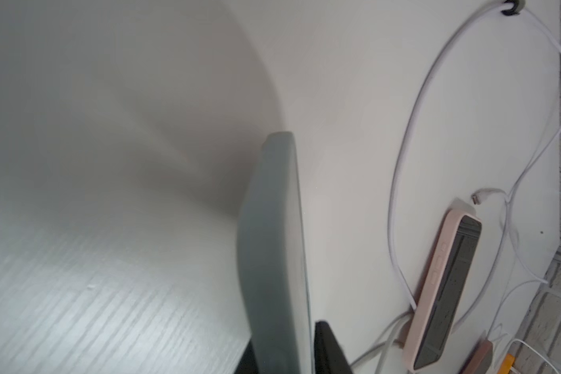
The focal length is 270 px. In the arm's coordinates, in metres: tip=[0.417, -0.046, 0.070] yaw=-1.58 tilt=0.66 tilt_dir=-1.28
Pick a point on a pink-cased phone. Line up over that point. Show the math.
Pink-cased phone: pixel (455, 216)
Spot straight below the gripper: (232, 260)
Offset right in the picture ≈ 0.215 m
Offset up in the picture ≈ -0.028 m (measured in the arm's xy plane; from this camera angle, the point appears above the landing spot)
Picture right, in the arm's axes = (cos(yaw), sin(yaw)) = (cos(-1.58), sin(-1.58)) = (-0.009, -1.000)
Picture up, in the arm's axes = (-sin(yaw), cos(yaw)) = (1.000, -0.009)
Move = offset right × picture right + offset up × picture up = 0.215 × (-0.009, -1.000) + (-0.028) × (1.000, -0.009) = (-0.030, -0.215) m
New position = tip + move = (0.417, -0.046) + (-0.030, -0.215) = (0.387, -0.261) m
Distance to move = √((-0.030)² + (-0.215)²) = 0.217 m
Lined up before moving (within 0.02 m)? 0.217 ≥ 0.02, so no
